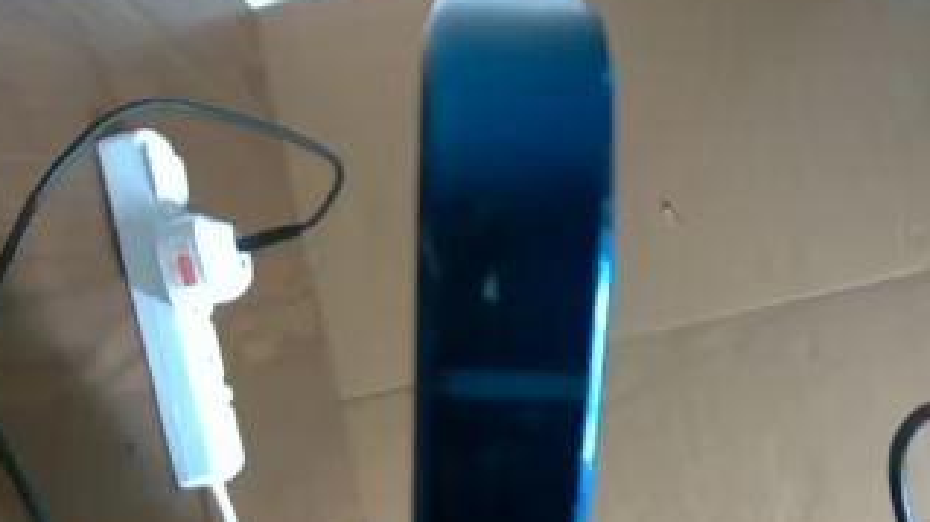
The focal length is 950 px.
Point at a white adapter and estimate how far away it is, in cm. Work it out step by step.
Location: (188, 266)
Endpoints: (156, 134), (236, 472)
Apparent size = √((236 - 156)² + (472 - 134)²) = 347 px
True size ≈ 20.5 cm
Distance from the camera = focal length × true size / apparent size = 950 × 20.5 / 347 = 56.1 cm
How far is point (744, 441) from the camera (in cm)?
92.5
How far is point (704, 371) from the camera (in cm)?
92.5
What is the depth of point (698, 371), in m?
0.93
